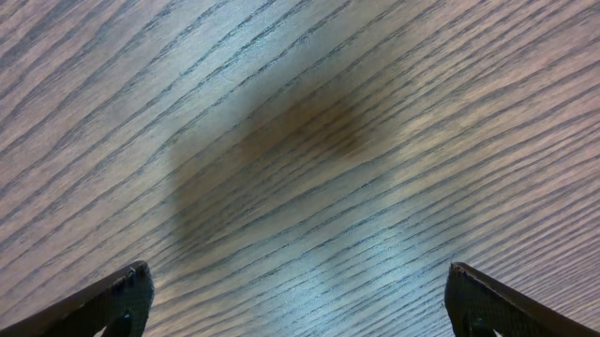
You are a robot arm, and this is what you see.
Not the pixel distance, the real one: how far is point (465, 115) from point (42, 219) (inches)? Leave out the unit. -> 8
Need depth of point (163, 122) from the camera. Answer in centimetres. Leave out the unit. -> 13
